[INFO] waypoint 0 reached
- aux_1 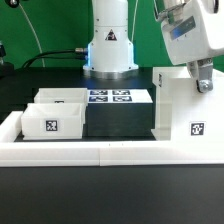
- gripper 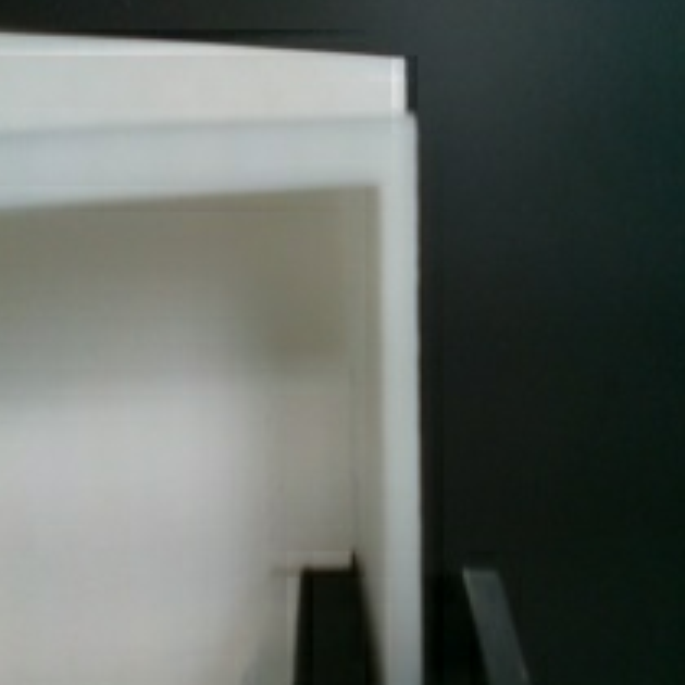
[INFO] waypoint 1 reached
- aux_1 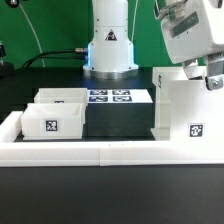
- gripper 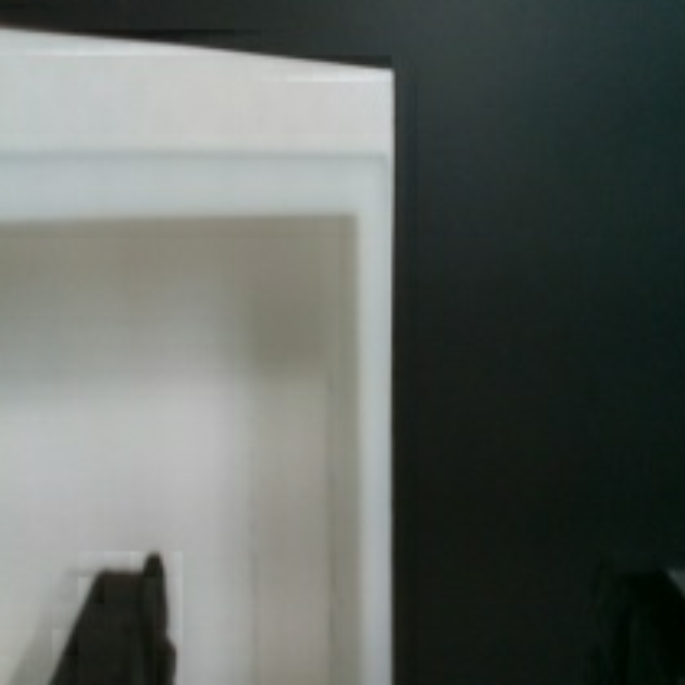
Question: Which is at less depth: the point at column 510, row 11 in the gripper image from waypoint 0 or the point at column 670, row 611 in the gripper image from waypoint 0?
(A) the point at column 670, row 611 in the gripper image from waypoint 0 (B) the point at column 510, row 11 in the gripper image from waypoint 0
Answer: (B)

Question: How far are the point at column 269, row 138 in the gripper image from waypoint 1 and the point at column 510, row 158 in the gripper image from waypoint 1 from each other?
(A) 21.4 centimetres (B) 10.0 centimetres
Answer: (B)

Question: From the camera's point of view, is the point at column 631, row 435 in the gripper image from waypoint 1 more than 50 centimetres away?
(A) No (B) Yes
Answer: (A)

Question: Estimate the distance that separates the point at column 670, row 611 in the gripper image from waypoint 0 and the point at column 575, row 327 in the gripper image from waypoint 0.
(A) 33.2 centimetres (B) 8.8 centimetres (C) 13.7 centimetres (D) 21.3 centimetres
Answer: (B)

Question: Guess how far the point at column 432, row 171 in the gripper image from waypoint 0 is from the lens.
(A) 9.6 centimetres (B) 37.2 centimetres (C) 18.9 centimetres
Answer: (C)

